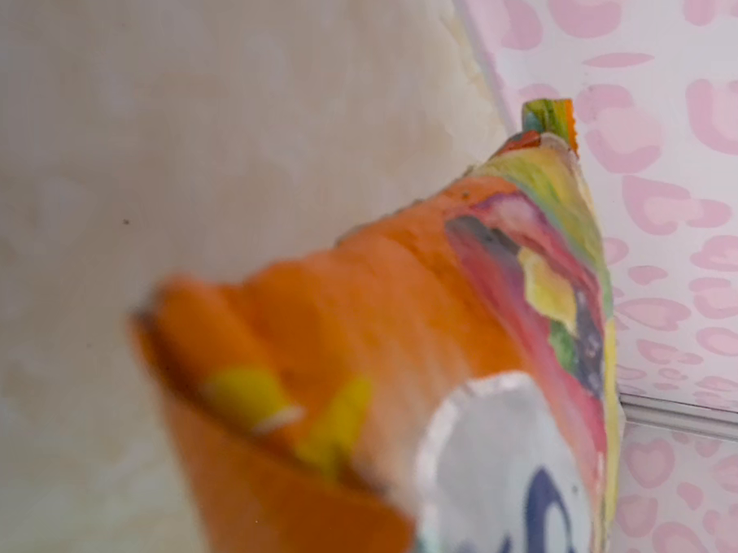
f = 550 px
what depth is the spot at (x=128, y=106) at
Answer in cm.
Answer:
13.5
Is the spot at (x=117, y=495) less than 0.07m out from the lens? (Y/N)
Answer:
N
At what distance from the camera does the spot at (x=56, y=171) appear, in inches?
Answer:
5.0
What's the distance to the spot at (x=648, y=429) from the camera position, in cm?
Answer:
72.3
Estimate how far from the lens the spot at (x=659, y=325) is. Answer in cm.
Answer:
51.8
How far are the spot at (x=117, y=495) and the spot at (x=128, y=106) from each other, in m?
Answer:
0.080
